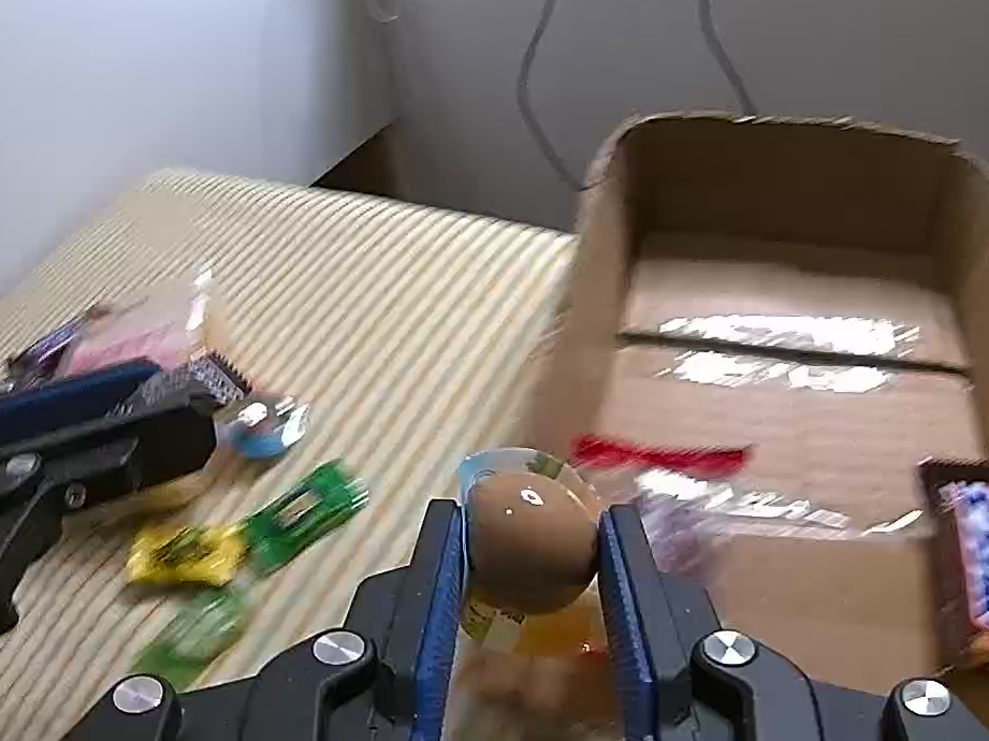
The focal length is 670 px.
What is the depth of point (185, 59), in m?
0.480
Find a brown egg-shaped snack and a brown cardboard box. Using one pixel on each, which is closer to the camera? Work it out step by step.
Brown egg-shaped snack: pixel (528, 527), depth: about 11.4 cm
Brown cardboard box: pixel (832, 300), depth: about 27.2 cm
Compare the depths: 11.4 < 27.2
Closer to the camera: brown egg-shaped snack
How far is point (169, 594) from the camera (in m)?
0.212
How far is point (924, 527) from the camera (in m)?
0.189
